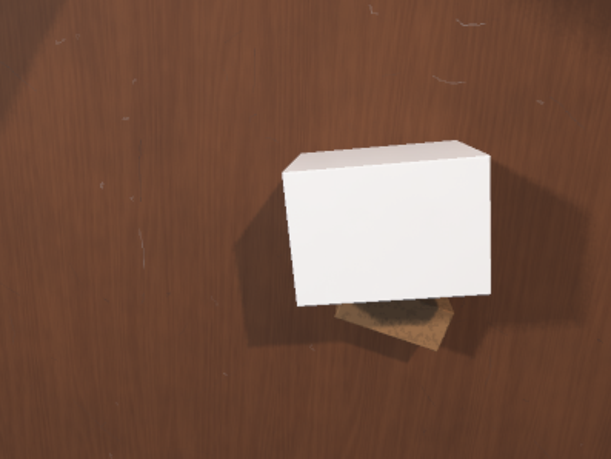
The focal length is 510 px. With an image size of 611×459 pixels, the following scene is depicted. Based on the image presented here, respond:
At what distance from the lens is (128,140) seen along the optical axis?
13.99 inches

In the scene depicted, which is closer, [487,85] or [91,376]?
[487,85]

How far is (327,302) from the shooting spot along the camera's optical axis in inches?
10.75

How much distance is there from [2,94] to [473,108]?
313 mm

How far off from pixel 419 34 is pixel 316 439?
305mm

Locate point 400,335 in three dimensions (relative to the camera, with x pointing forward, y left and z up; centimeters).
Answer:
(33.3, -6.3, -6.9)

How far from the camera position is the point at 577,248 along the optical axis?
0.343 m

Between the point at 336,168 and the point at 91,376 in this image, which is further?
the point at 91,376

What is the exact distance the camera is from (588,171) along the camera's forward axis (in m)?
0.330

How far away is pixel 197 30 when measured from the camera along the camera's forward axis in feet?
1.091

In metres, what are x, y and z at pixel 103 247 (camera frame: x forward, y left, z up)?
(0.377, 0.145, -0.013)

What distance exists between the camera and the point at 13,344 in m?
0.405

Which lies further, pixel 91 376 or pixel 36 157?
pixel 91 376

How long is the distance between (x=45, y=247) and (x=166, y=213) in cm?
9.6

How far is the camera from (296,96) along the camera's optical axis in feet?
1.105

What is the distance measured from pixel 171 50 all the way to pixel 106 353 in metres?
0.229

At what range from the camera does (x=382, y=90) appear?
1.084ft
